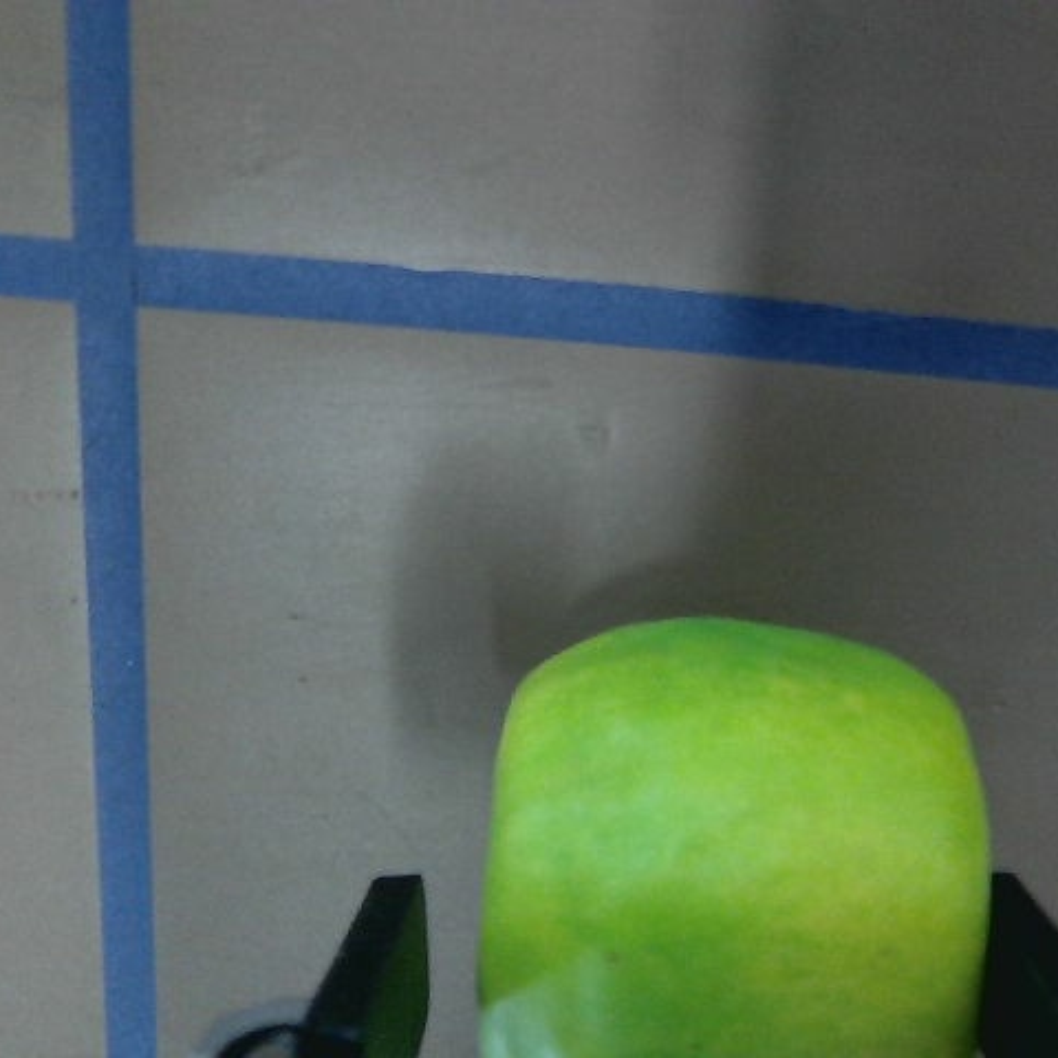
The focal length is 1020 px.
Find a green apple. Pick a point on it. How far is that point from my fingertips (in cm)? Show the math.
Where the fingertips would meet: at (699, 899), depth: about 16.0 cm
Green apple: at (739, 865), depth: about 12.2 cm
Ahead = object depth - fingertip depth = 12.2 - 16.0 = -3.8 cm
Right of the fingertips: about 0.2 cm
Down from the fingertips: about -1.8 cm
Distance = sqrt(ahead^2 + right^2 + down^2) = sqrt((-3.8)^2 + 0.2^2 + (-1.8)^2) = 4.2 cm
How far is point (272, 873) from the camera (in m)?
0.20
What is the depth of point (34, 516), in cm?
17.8
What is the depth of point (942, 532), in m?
0.18
